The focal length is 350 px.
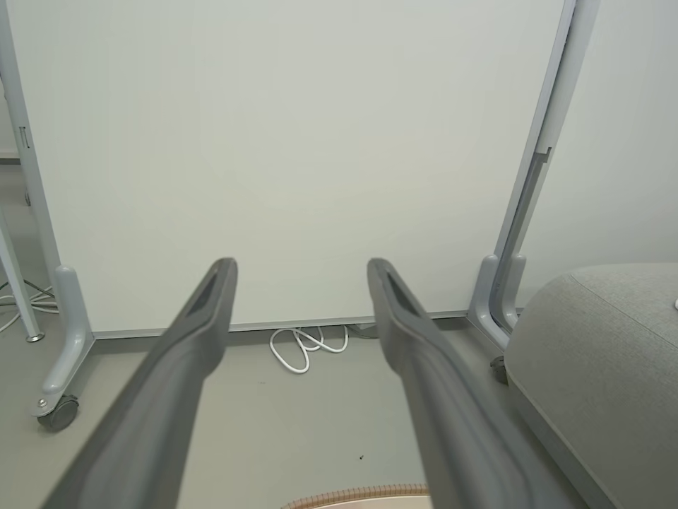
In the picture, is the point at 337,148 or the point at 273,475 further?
the point at 337,148

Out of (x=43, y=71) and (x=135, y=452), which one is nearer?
(x=135, y=452)

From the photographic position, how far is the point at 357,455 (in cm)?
62.8

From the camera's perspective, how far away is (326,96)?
62.2 centimetres

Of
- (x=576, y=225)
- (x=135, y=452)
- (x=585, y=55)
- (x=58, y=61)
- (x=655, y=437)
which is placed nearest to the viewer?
(x=135, y=452)

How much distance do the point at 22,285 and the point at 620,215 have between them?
148.1 centimetres

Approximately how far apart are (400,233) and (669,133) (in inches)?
26.78

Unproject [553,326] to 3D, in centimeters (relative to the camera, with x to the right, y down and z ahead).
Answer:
(35.0, 11.7, 58.7)

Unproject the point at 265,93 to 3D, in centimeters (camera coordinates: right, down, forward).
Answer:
(-12.9, -28.7, 59.6)

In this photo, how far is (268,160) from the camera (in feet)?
2.128

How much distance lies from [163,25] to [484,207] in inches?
28.65

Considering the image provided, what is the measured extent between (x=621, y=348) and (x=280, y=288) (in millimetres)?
595

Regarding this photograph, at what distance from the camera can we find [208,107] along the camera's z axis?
0.585 meters

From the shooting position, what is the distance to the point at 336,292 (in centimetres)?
82.2

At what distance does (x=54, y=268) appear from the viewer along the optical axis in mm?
639

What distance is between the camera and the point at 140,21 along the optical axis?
50.5 cm

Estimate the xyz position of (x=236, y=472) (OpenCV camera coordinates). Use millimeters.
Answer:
(-171, 368, 575)

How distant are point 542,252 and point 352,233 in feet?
1.675

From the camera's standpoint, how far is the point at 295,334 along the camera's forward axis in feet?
2.935

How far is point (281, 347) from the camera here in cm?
85.9

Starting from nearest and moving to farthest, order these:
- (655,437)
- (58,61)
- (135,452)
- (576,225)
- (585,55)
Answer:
(135,452) < (655,437) < (58,61) < (585,55) < (576,225)

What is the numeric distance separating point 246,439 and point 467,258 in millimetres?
631

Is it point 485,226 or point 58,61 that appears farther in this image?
point 485,226
